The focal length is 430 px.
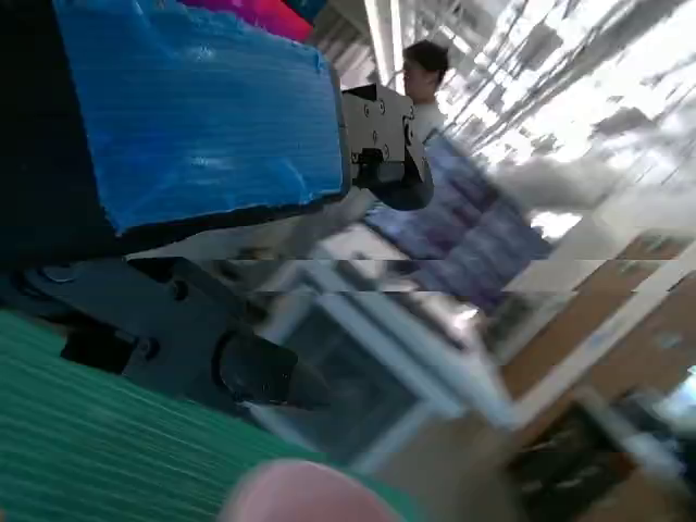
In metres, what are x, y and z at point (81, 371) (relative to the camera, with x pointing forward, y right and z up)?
(0.339, -0.213, -0.086)

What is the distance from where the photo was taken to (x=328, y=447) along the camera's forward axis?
1.207 meters

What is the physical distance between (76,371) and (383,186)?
32.3cm

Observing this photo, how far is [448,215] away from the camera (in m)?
1.111

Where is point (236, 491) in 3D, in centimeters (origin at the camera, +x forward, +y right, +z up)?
(35.9, -9.3, -19.3)

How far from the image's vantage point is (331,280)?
1.084 metres

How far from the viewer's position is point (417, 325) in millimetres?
1118

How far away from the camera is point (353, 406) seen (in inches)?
48.20

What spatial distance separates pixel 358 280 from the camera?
1074 mm

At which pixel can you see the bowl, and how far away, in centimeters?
[299, 495], 30.7 centimeters

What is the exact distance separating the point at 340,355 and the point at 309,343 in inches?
3.84

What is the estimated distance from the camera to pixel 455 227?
3.655 feet

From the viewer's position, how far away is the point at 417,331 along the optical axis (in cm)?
110.2
